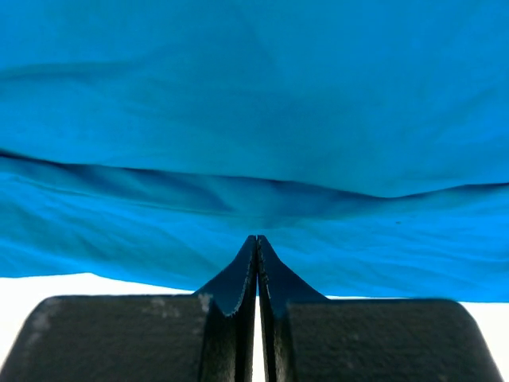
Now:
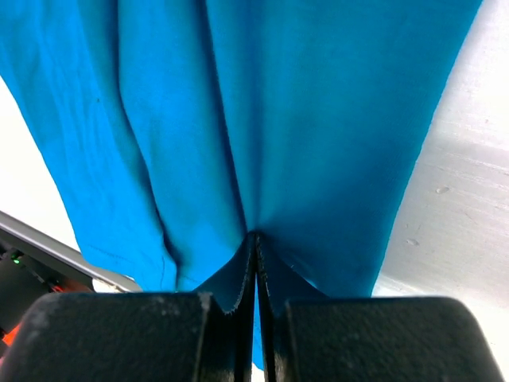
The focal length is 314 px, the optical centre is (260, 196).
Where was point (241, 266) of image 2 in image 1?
on the gripper
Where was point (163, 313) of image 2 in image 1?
on the gripper
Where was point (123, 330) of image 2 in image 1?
on the gripper
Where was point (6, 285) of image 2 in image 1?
out of view
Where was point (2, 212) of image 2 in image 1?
out of view
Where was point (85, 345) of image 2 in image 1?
on the gripper
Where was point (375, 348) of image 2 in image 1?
on the gripper
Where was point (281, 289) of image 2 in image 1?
on the gripper
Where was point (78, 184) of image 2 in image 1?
out of view
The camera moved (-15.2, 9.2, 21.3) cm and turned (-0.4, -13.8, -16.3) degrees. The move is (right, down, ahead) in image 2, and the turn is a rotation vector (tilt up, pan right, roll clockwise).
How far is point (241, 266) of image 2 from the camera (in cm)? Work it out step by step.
In image 1: it moves with the camera, so can't triangulate
Depth by eye ≈ 10.3 cm
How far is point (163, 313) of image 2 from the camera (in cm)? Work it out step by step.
In image 1: it moves with the camera, so can't triangulate
Depth by eye ≈ 3.3 cm
